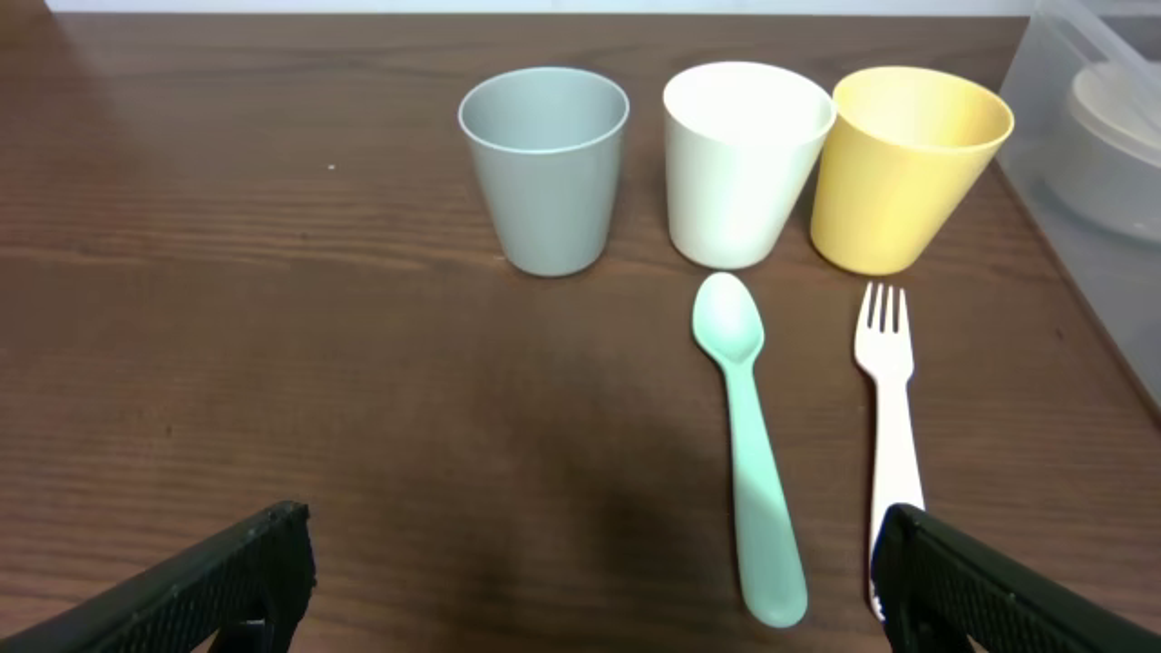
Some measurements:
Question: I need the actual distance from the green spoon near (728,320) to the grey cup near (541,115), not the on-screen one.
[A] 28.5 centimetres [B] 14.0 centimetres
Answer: B

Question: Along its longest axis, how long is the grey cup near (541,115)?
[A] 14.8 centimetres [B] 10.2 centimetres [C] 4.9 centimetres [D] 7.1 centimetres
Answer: B

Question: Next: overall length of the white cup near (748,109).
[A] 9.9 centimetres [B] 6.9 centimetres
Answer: A

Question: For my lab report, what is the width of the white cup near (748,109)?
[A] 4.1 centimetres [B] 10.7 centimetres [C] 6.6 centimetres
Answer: C

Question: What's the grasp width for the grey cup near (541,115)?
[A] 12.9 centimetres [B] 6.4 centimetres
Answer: B

